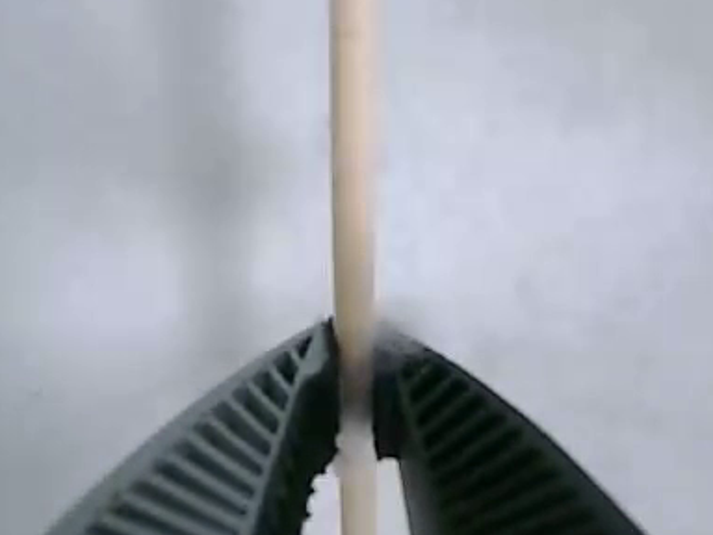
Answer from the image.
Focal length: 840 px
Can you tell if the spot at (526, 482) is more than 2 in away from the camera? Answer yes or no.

Yes

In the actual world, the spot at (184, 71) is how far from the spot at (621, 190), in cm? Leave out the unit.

7.9

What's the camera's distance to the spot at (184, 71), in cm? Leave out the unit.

14.0

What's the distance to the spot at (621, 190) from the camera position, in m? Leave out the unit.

0.148

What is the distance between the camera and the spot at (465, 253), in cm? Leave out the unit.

15.6

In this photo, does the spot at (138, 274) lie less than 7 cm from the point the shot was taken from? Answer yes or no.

No

